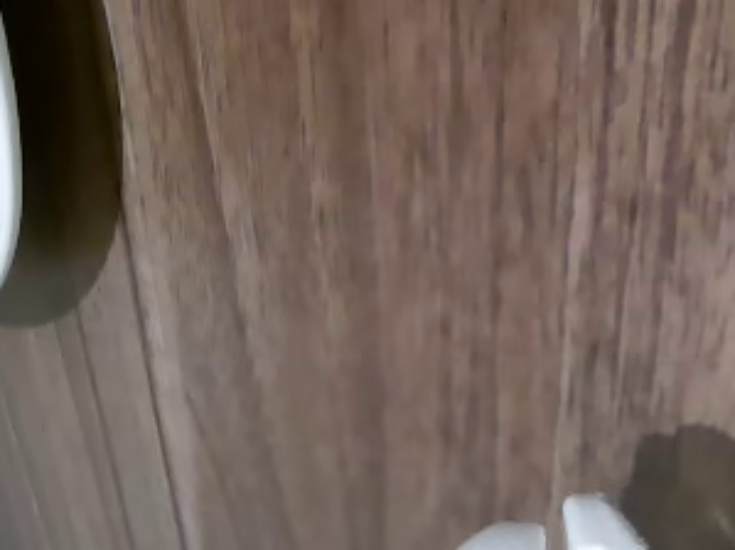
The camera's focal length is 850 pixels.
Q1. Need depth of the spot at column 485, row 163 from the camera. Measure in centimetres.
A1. 11.4 cm.

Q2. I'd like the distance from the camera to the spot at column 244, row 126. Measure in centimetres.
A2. 14.2 cm.

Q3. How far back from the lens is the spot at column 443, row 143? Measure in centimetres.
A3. 11.7 cm.

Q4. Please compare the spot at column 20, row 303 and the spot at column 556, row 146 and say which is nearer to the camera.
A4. The spot at column 556, row 146.

